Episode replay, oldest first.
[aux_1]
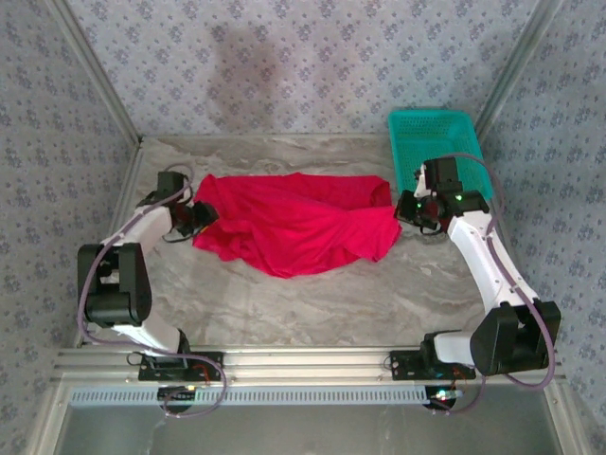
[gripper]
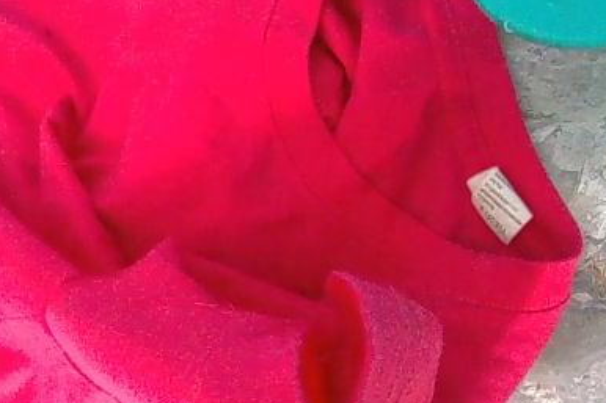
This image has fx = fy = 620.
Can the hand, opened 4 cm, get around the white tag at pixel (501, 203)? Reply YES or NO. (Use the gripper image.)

YES

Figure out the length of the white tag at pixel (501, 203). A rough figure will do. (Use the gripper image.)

3 cm

